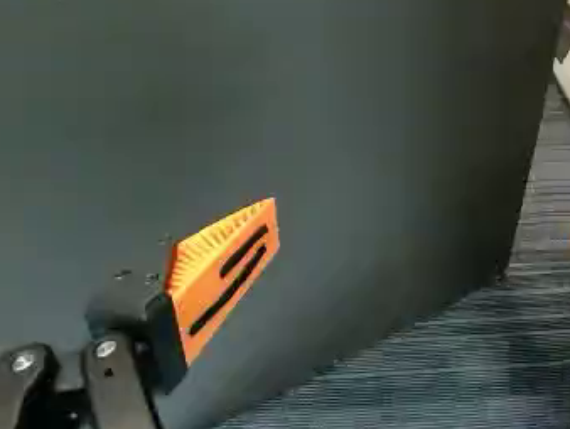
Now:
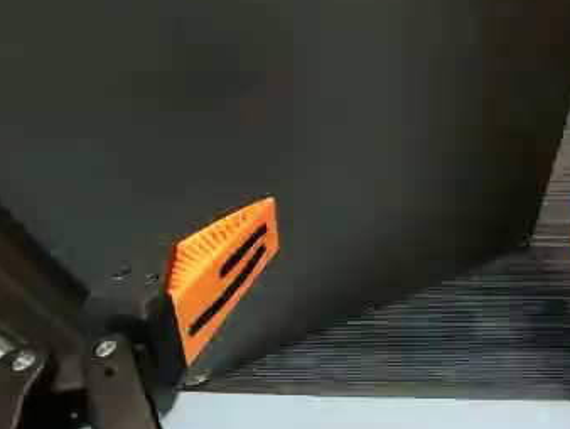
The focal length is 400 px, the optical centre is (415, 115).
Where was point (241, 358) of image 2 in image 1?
[199, 426]
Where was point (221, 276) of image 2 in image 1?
on the gripper
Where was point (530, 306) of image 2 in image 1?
[509, 345]
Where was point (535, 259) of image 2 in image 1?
[512, 290]
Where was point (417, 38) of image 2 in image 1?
[358, 81]
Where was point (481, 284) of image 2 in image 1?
[457, 323]
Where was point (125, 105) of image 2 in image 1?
[2, 189]
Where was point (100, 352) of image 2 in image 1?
on the gripper
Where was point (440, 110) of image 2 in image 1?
[394, 153]
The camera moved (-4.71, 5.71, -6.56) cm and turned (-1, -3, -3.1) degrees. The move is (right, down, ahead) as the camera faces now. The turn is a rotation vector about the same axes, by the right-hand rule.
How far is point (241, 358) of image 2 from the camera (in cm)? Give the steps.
In image 1: (199, 426)
Lens distortion: too large to triangulate
Depth ≈ 90.9 cm
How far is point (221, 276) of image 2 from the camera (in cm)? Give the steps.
In image 1: it moves with the camera, so can't triangulate
Depth ≈ 14.1 cm
